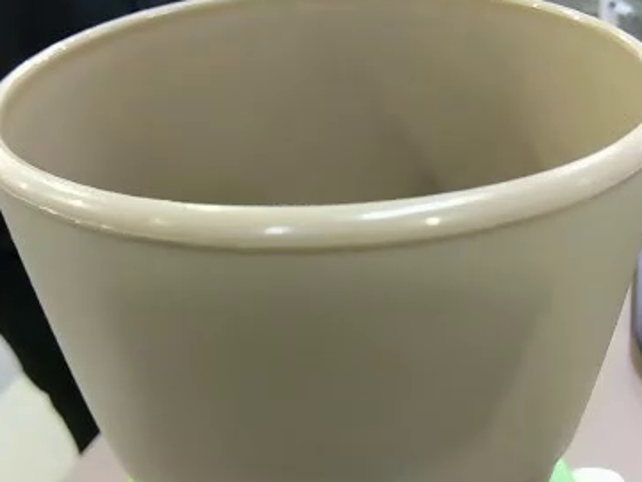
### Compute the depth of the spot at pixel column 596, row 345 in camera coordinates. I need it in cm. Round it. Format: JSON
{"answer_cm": 7}

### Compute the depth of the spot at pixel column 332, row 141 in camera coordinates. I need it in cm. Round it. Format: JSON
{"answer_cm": 12}

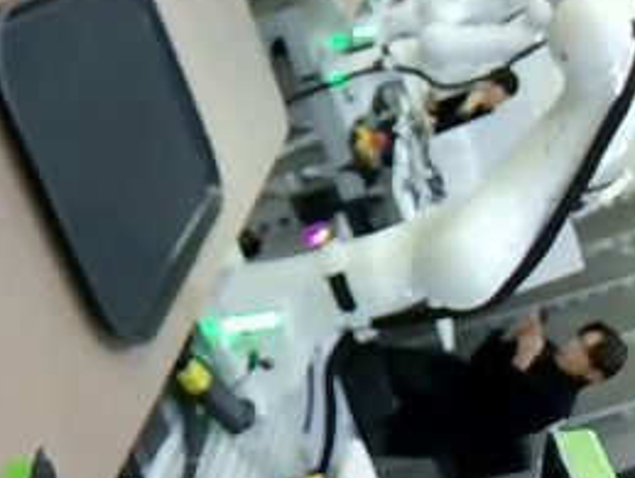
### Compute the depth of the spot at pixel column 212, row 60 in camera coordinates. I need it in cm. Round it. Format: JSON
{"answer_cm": 102}

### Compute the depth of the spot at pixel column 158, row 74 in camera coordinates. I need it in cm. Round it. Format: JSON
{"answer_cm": 83}

